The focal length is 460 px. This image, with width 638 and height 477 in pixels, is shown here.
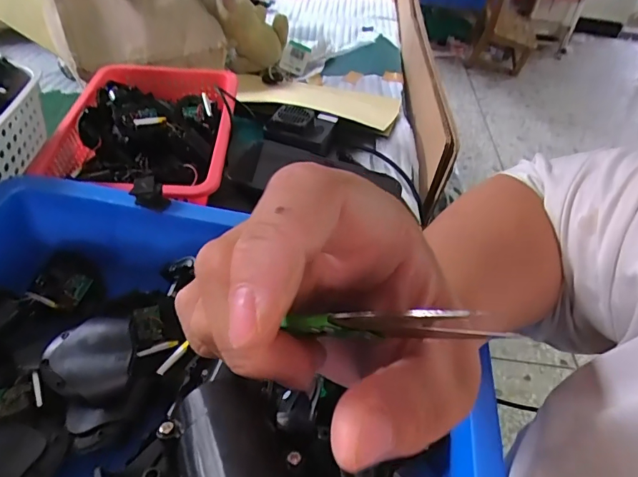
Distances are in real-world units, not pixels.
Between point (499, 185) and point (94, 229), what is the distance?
314mm

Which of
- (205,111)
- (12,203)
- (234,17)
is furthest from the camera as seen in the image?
(234,17)

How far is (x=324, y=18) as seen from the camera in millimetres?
988

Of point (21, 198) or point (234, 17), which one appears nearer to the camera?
point (21, 198)

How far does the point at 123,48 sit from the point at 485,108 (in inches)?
93.18

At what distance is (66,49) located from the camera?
1.940 feet

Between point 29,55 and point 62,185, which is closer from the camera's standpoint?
point 62,185

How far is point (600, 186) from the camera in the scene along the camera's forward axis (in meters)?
0.27

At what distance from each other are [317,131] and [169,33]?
0.25 meters

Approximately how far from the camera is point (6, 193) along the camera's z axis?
1.164ft

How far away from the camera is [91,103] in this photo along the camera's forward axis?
0.50m

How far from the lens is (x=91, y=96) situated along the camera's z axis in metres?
0.51

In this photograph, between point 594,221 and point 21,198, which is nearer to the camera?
point 594,221

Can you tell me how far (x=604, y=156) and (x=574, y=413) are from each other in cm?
15.6

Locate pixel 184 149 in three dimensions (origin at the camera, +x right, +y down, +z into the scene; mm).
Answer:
(-141, -94, 487)

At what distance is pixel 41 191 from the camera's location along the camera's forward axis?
0.36 meters

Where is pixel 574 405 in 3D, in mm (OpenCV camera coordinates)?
(133, 87, 241)

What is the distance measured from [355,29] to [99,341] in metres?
0.80

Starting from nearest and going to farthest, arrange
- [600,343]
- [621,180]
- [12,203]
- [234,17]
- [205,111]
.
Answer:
[621,180]
[600,343]
[12,203]
[205,111]
[234,17]

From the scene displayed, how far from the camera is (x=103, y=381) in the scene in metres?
0.29

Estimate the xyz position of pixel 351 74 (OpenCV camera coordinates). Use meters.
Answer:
(0.052, -0.260, 0.734)

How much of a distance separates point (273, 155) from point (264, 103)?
129mm

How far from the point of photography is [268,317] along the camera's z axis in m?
0.09
